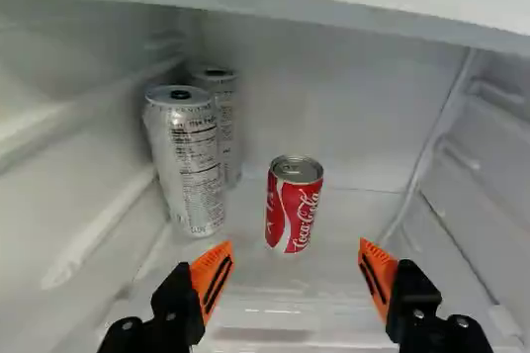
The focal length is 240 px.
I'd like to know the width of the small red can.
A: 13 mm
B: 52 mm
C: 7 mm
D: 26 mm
B

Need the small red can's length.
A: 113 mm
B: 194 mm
A

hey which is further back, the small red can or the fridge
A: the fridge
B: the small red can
A

